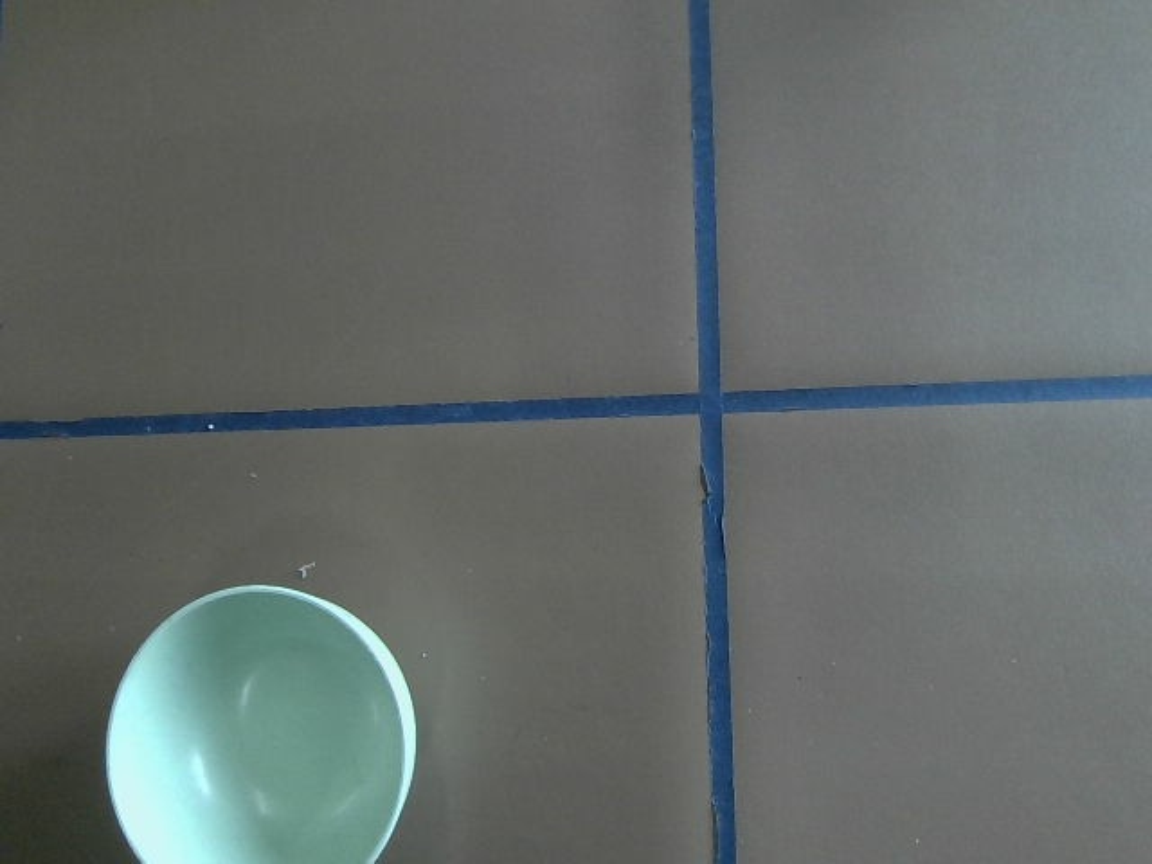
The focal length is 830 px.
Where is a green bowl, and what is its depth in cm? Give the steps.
Pixel: (261, 728)
Edge pixels: (110, 724), (414, 724)
Size in the image = 414 - 110 = 304 px
Real size ≈ 13.2 cm
Depth = focal length × real size / size in the image = 830 × 13.2 / 304 = 36.0 cm
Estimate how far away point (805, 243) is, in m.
0.39
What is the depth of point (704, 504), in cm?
38.5
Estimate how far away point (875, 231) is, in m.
0.39
